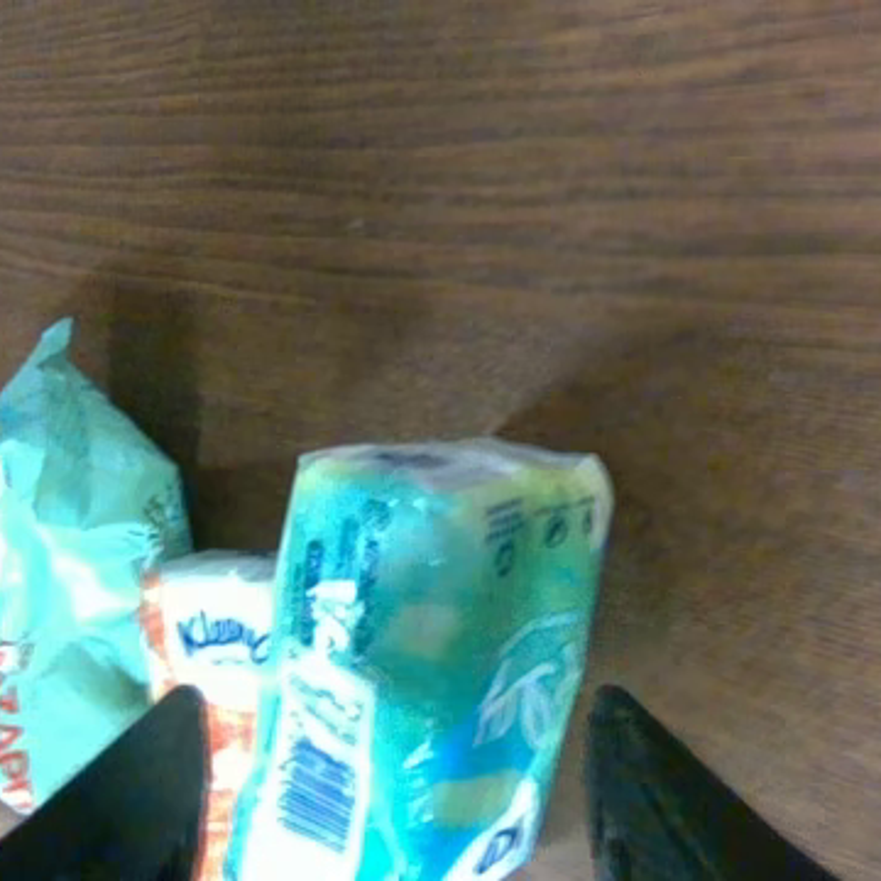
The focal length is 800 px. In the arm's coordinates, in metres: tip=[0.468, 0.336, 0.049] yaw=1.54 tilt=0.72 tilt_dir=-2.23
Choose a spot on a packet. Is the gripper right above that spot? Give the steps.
Packet: at (446, 534)
Spot straight below the gripper: (401, 720)
Gap right in the picture ≈ 0.006 m
Gap up in the picture ≈ 0.023 m
Picture right, in the arm's axes = (cos(yaw), sin(yaw)) = (cos(1.54), sin(1.54)) = (0.031, 1.000)
Picture up, in the arm's axes = (-sin(yaw), cos(yaw)) = (-1.000, 0.031)
Move = gap right · picture right + gap up · picture up = 0.006 · (0.031, 1.000) + 0.023 · (-1.000, 0.031) = (-0.023, 0.007) m
Goal = tip + move = (0.468, 0.336) + (-0.023, 0.007) = (0.445, 0.343) m
Length of the move = √((-0.023)² + 0.007²) = 0.024 m
Lined up (within 0.02 m)? 0.024 ≥ 0.02, so no
